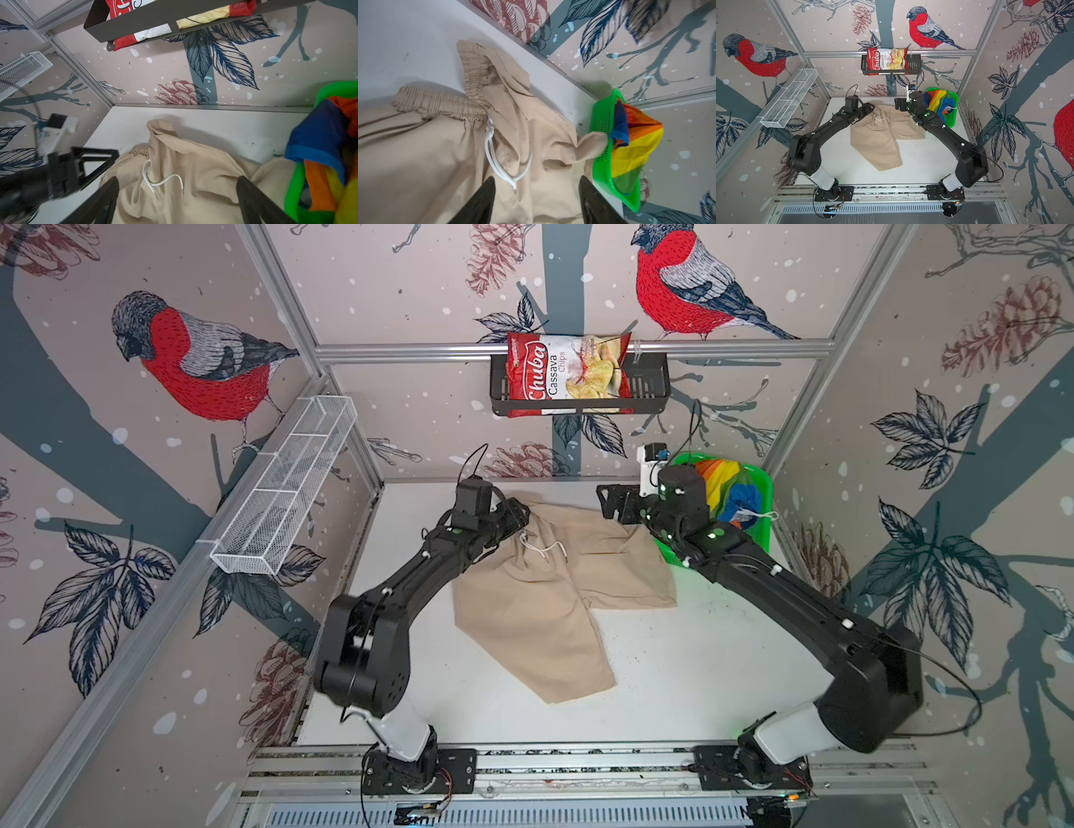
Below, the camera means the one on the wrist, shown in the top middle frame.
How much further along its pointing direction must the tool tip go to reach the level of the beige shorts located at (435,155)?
The fingertips would draw level with the beige shorts located at (435,155) after a forward move of 8.1 centimetres.
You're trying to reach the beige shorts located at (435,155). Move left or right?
Relative to the gripper, the beige shorts located at (435,155) are on the left.
